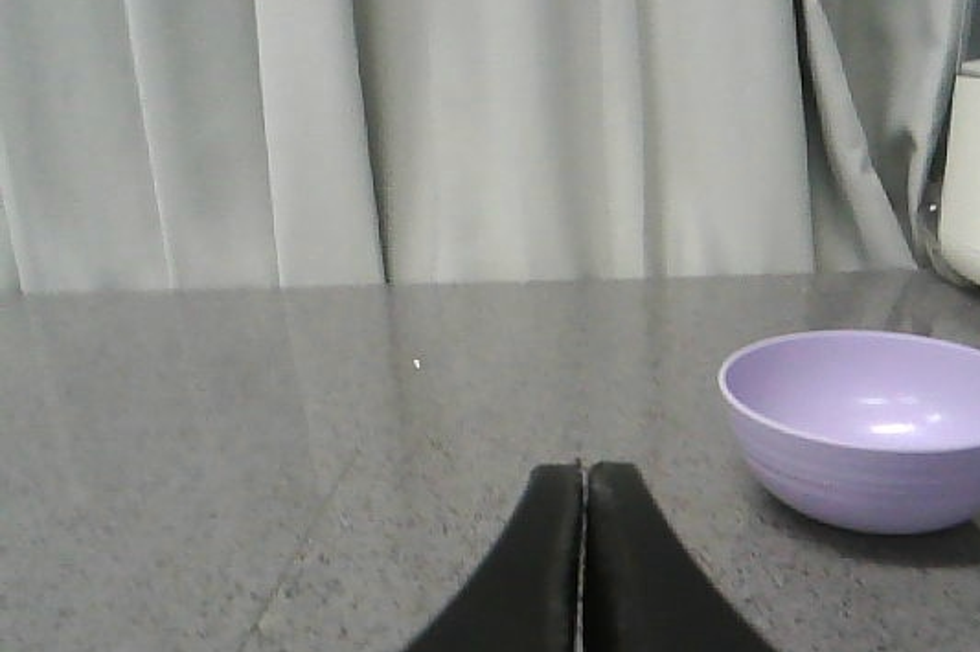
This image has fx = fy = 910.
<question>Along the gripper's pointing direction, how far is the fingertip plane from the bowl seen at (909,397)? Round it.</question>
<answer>about 12 inches</answer>
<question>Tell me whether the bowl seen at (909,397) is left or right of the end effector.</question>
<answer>right</answer>
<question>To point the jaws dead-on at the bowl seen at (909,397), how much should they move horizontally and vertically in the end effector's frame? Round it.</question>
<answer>right: 6 inches, down: 5 inches</answer>
